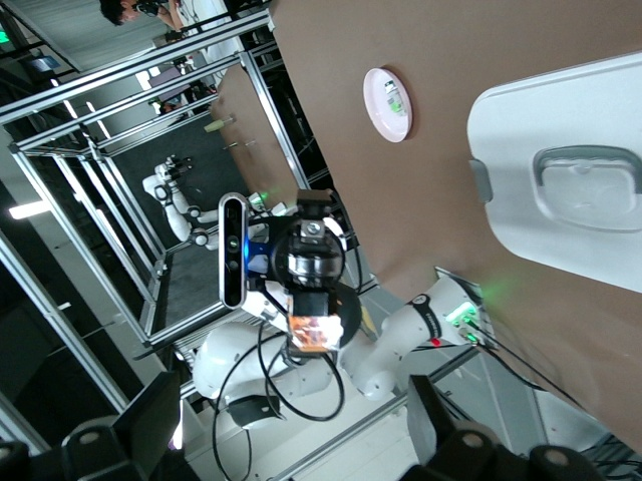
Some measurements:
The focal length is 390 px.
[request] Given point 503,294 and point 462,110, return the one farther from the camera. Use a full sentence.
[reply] Between point 462,110 and point 503,294, the one that lies farther from the camera is point 503,294.
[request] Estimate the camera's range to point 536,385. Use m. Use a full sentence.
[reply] Looking through the camera, point 536,385 is about 0.989 metres away.
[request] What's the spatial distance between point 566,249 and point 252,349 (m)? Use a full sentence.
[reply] The vector from point 566,249 to point 252,349 has a length of 0.474 metres.
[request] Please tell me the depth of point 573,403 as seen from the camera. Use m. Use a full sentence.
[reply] In camera coordinates, point 573,403 has a depth of 0.878 metres.
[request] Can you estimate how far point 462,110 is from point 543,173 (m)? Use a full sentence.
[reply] From point 543,173 to point 462,110 it is 0.348 metres.
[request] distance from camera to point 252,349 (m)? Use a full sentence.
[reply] The image puts point 252,349 at a depth of 0.634 metres.
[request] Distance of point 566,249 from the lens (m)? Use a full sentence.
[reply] Point 566,249 is at a depth of 0.468 metres.
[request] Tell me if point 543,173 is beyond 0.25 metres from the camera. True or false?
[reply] true
